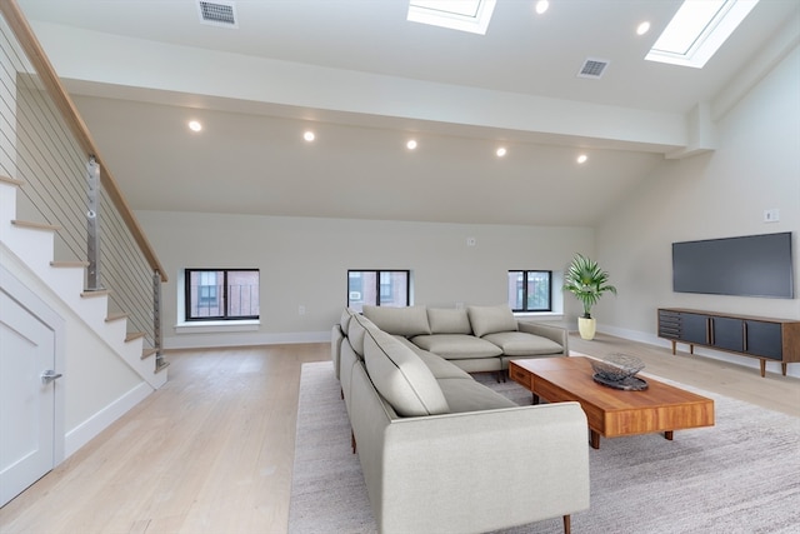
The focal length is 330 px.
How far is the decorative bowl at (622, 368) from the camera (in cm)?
236.1
